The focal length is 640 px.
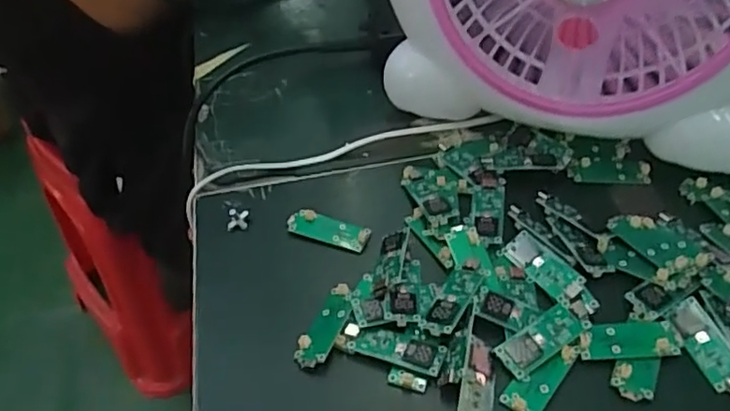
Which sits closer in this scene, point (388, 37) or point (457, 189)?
point (457, 189)

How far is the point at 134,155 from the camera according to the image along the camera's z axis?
849 mm

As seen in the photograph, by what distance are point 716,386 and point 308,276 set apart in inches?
8.40

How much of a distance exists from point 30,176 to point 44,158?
0.678 meters

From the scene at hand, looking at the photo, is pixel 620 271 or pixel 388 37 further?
pixel 388 37

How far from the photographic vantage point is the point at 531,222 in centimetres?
37.2

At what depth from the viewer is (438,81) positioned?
42.1 cm

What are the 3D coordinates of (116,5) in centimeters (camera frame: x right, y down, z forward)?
(-24.8, -20.0, 63.5)

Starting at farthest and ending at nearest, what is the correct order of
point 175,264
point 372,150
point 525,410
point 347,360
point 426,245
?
1. point 175,264
2. point 372,150
3. point 426,245
4. point 347,360
5. point 525,410

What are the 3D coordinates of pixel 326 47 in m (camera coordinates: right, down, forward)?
(-0.030, -0.124, 0.498)

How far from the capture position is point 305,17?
22.75 inches

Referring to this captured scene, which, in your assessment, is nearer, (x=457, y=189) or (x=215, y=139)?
(x=457, y=189)

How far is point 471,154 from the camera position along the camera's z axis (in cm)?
41.5

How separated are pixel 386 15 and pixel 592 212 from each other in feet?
0.698

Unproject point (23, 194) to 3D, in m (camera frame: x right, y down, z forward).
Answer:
(-0.826, -0.027, 1.547)

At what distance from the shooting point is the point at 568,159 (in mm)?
402

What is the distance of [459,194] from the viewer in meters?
0.394

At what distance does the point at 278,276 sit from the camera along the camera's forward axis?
37.1 cm

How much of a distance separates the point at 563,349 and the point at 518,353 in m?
0.022

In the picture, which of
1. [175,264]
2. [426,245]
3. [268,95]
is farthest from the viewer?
[175,264]

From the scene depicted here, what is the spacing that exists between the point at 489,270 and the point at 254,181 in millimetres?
169

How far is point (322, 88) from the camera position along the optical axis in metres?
0.501

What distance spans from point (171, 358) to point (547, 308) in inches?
34.53
